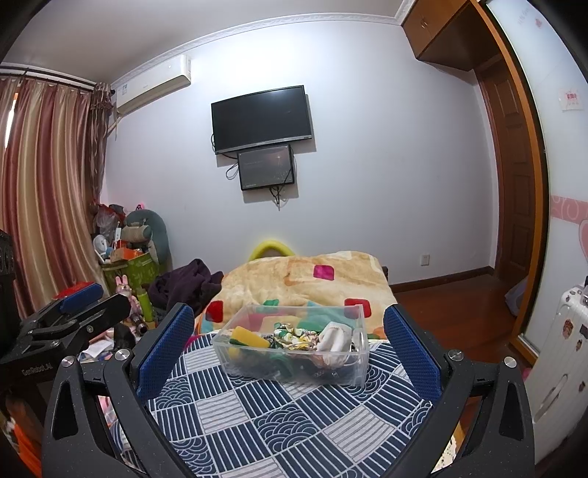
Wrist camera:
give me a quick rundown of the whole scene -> It's a bedroom seen past an open black gripper with blue pads, with a patterned navy-and-white cover and a tan blanket on the bed. Two dark screens and an air conditioner are mounted on the pale wall, with striped curtains and a pile of belongings on the left. A brown wooden door and dark wood floor are on the right.
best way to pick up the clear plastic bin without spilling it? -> grip the rim, keep it level
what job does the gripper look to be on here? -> probably sorting items with the clear bin
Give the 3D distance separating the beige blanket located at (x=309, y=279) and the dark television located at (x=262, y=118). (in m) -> 1.22 m
